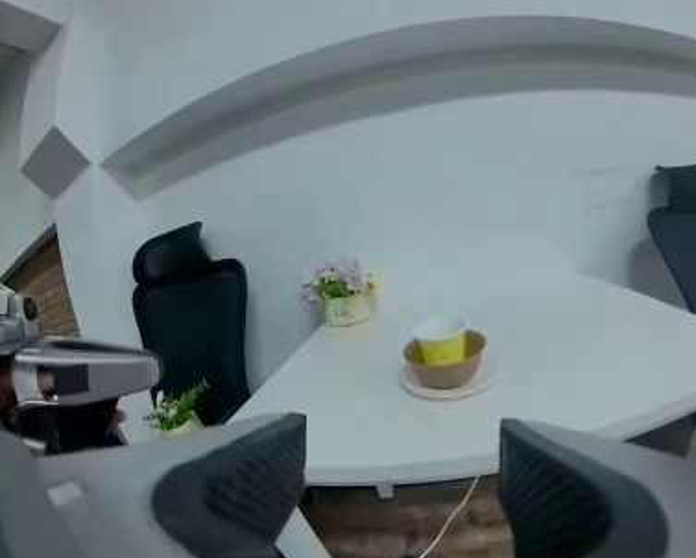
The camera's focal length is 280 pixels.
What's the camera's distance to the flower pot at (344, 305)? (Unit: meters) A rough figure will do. About 0.74 meters from the camera.
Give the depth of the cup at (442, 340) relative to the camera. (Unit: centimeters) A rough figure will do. 33 centimeters.
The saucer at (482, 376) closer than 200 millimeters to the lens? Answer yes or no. No.
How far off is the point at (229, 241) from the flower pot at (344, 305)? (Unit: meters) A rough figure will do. 0.48 meters or so.
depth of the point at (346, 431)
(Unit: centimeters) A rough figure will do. 32 centimeters, roughly.
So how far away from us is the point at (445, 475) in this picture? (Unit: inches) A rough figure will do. I'd say 9 inches.
